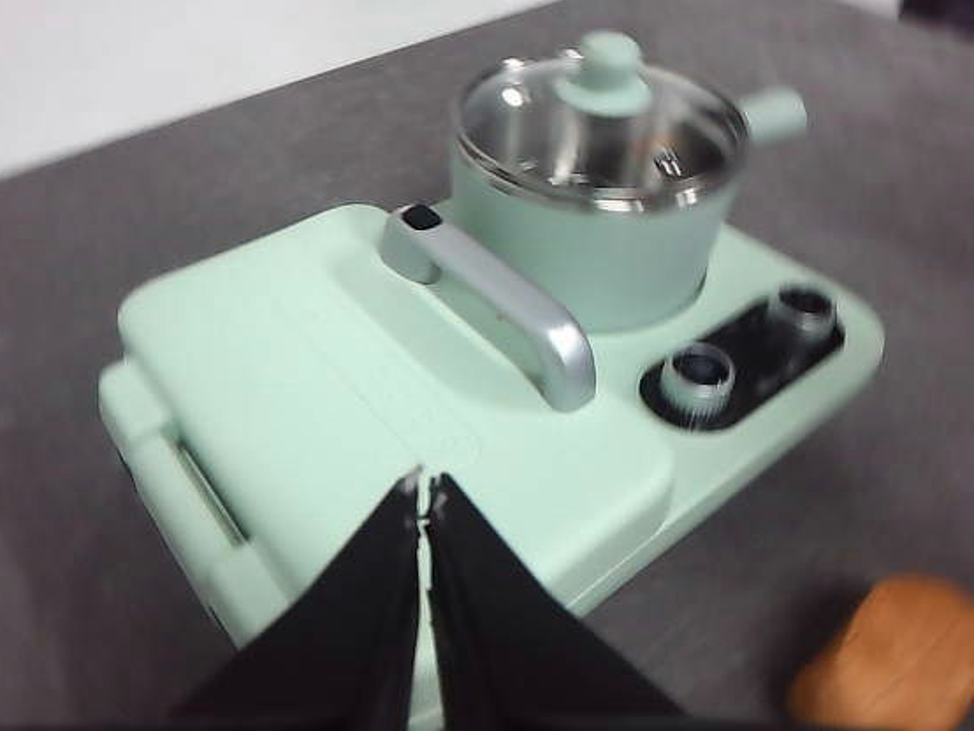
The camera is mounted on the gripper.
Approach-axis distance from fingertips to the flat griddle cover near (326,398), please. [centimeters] 22.4 centimeters
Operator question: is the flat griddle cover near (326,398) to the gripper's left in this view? Yes
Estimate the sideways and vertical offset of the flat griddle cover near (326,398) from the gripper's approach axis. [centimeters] 4.6 centimeters left and 9.5 centimeters down
